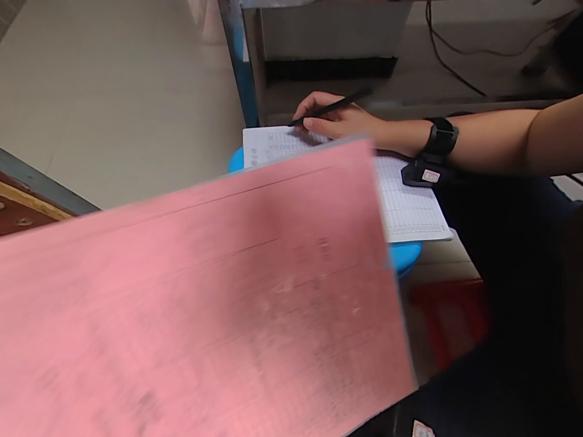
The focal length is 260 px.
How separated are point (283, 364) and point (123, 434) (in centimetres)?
10.3

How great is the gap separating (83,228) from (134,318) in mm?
58

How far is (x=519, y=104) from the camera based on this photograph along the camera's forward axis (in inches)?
38.17

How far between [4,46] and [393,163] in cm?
205.4

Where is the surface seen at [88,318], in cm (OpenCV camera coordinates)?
(-11.4, 5.6, 14.5)

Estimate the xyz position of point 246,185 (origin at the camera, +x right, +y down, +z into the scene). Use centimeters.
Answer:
(-2.7, -2.0, 15.4)

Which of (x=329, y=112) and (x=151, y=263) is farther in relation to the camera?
(x=329, y=112)

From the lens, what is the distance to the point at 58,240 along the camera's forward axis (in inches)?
5.42

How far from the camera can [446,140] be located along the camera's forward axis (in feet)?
1.193

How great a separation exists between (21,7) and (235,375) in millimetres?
2284

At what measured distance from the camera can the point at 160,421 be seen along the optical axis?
16.1cm

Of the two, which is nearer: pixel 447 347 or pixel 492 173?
pixel 492 173

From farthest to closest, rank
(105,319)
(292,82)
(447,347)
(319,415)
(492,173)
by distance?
1. (292,82)
2. (447,347)
3. (492,173)
4. (319,415)
5. (105,319)

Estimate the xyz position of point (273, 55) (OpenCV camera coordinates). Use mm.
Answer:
(-78, -692, 1107)

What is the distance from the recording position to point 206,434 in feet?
0.556

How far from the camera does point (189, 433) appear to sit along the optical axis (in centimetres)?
16.6

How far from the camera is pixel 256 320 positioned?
173 mm

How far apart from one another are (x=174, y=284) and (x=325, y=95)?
33.3cm

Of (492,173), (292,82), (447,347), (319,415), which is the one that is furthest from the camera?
(292,82)

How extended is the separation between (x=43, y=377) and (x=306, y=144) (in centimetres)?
38.7

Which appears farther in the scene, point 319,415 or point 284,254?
point 319,415

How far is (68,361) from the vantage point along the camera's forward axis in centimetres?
14.5

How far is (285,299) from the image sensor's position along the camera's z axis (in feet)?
0.580
